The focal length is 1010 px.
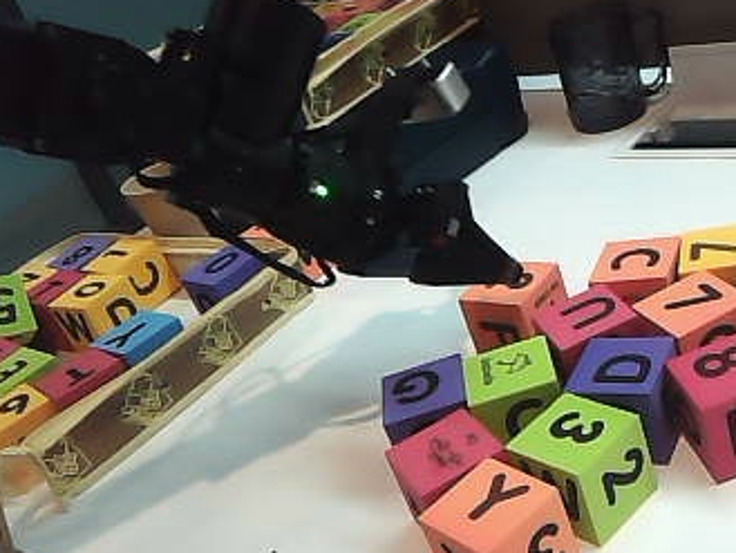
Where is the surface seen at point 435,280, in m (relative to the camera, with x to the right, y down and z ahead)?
(0.038, 0.002, 0.578)

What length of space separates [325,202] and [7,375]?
35.0 cm

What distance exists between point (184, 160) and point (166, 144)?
1.3cm

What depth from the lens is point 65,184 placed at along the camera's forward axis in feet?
11.327

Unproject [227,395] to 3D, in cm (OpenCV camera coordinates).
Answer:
(-10.3, 8.8, 76.9)

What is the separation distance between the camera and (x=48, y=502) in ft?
2.341

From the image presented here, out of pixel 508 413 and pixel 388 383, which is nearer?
pixel 508 413

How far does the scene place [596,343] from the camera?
1.830ft

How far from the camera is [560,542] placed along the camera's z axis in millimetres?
473

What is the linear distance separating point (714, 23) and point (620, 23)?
86 millimetres

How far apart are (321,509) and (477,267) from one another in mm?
171

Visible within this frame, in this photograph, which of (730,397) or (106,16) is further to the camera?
(106,16)

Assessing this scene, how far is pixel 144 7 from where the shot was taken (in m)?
3.395

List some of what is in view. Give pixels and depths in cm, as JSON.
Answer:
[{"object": "letter blocks", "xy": [578, 406], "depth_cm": 51.4}]

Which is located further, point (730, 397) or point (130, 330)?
point (130, 330)

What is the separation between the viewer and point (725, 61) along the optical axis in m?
0.888

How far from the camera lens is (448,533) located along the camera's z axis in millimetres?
467

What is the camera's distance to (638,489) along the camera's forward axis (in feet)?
1.642
